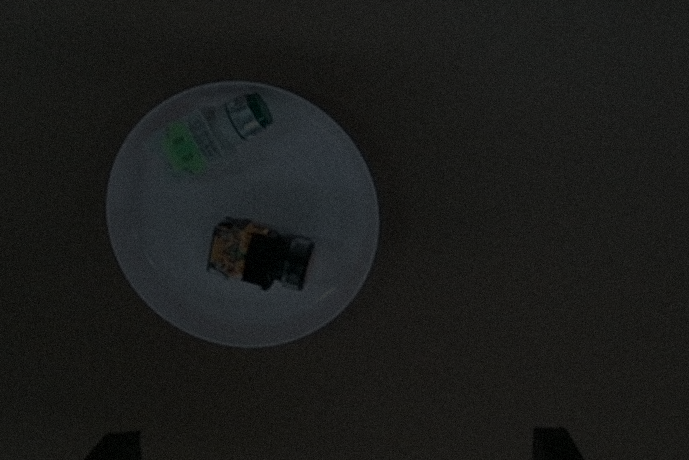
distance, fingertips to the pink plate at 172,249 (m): 0.332
